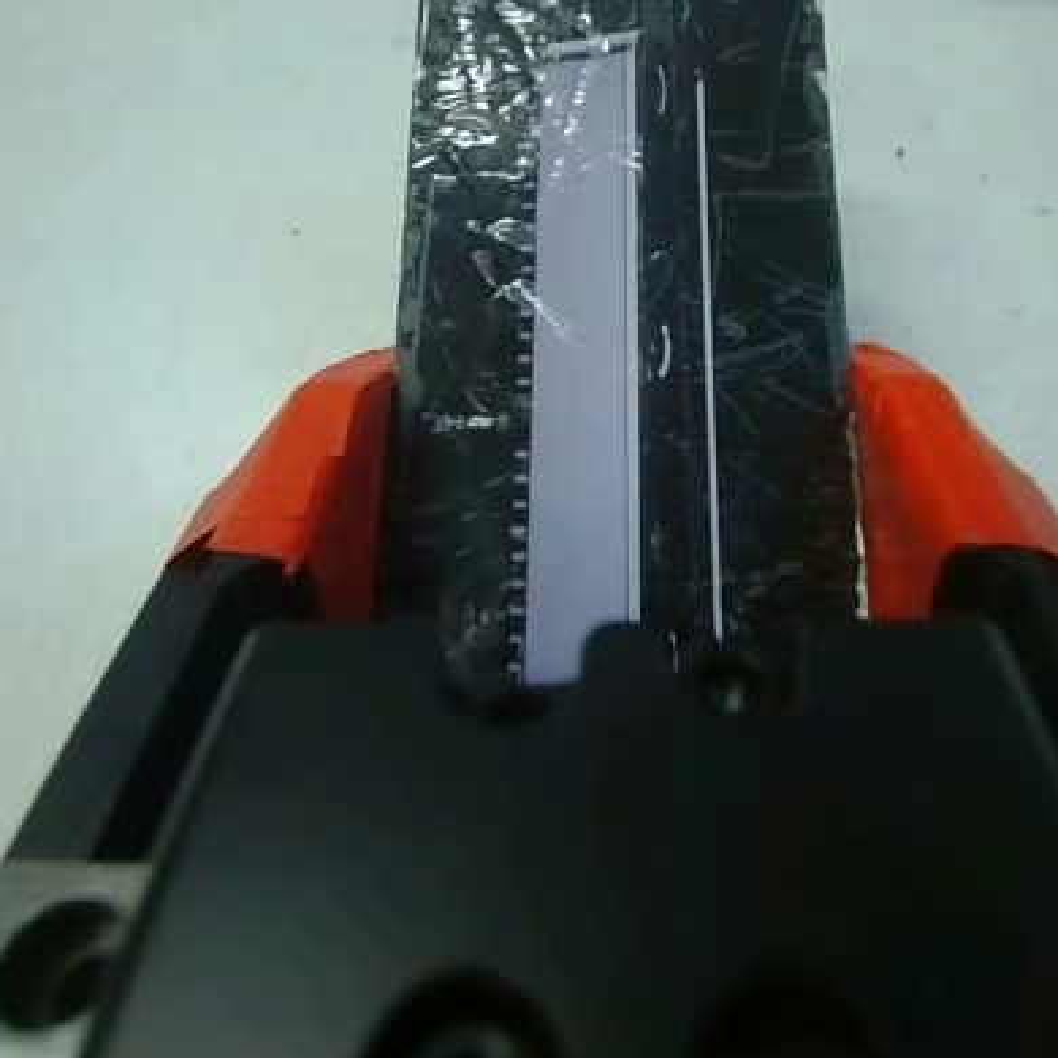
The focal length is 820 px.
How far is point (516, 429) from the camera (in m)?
0.112
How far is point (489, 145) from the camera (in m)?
0.125
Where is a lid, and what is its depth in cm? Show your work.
Location: (622, 345)
Opposite edges: (399, 324), (844, 316)
Span in the image = sqrt((844 - 399)^2 + (324 - 316)^2) = 445 px
Physical span ≈ 6.4 cm
Depth = focal length * physical span / span in the image = 820 * 6.4 / 445 = 11.8 cm
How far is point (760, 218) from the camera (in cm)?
11.9
